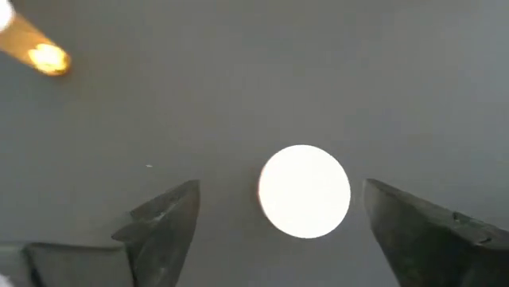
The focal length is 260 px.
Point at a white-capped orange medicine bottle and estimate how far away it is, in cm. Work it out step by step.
Location: (303, 191)
Edges: (270, 157), (337, 225)
Apparent size = sqrt((337 - 270)^2 + (225 - 157)^2) = 95 px
True size: about 4.8 cm
Depth = focal length * true size / apparent size = 260 * 4.8 / 95 = 13.1 cm
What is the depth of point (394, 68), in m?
0.218
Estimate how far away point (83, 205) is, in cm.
18.5
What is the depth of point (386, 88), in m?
0.215
